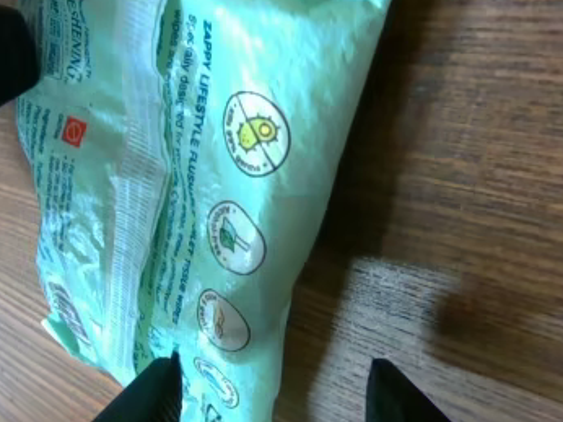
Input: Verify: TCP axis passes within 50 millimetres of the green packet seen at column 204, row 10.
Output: no
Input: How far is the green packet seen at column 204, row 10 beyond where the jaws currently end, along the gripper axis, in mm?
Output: 7 millimetres
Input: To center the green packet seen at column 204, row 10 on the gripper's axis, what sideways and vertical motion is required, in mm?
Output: left by 10 millimetres, then up by 63 millimetres
